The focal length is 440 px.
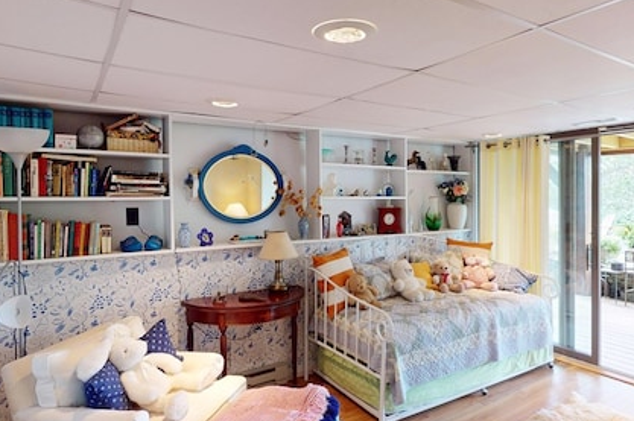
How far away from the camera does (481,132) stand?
4224 millimetres

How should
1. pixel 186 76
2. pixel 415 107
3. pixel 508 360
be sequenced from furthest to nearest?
pixel 508 360 > pixel 415 107 > pixel 186 76

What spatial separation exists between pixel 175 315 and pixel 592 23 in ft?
9.64

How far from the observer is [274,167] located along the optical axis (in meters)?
3.75

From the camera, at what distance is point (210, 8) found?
141 cm

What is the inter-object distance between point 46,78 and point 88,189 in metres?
0.83

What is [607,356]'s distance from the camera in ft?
12.9

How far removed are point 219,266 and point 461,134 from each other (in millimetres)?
2603

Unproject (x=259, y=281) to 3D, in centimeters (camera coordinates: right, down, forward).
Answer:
(-48, 60, 358)

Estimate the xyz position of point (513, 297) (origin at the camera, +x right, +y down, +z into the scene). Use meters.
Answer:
(1.67, 0.75, 3.76)

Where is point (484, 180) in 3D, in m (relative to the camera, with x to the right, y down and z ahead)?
(1.81, -0.31, 4.89)

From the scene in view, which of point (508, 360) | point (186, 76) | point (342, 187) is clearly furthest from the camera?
point (342, 187)

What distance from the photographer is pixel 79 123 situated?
300 centimetres

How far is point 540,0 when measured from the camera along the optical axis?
4.53ft

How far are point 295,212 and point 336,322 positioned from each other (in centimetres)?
109

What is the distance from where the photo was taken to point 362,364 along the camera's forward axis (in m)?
3.05

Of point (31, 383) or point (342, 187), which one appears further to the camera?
point (342, 187)

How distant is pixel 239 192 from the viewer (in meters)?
3.62

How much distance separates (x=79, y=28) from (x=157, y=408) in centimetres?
174

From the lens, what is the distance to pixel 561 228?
4289 millimetres

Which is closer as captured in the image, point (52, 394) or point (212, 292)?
point (52, 394)

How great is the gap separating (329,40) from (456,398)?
2788 mm
